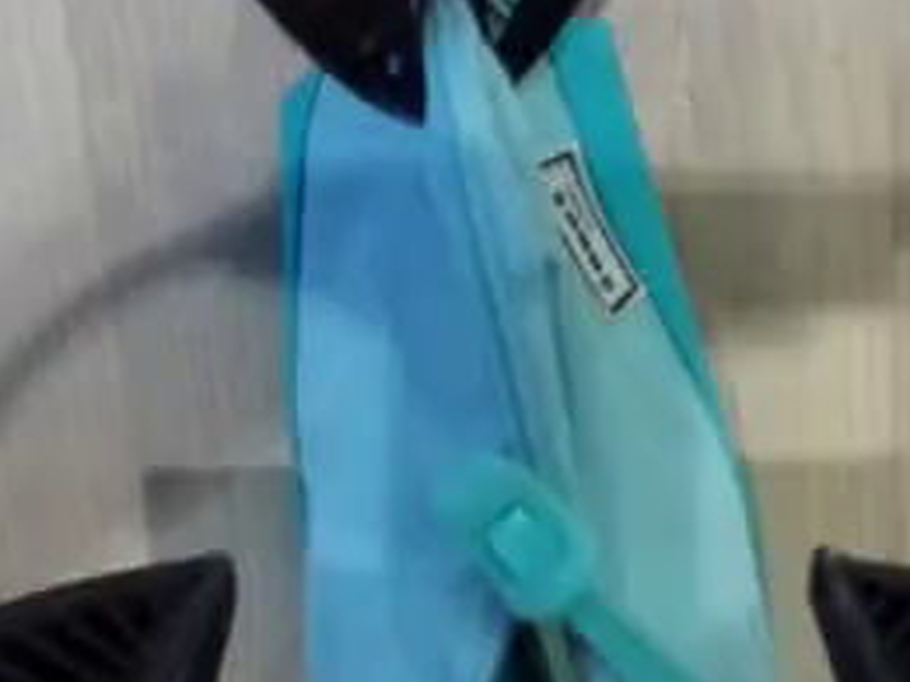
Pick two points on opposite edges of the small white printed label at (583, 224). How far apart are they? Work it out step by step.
Real size ≈ 3.3 cm
Edges: (549, 156), (624, 306)
Size in pixels = √((624 - 549)² + (306 - 156)²) = 168 px
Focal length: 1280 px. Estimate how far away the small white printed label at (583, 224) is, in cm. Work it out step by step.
Depth = focal length · real size / size in pixels = 1280 · 3.3 / 168 = 25.1 cm
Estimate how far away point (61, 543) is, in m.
0.310
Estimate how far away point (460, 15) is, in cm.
21.4
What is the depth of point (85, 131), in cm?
28.8
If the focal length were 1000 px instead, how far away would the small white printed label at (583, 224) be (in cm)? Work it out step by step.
Depth = focal length · real size / size in pixels = 1000 · 3.3 / 168 = 19.6 cm
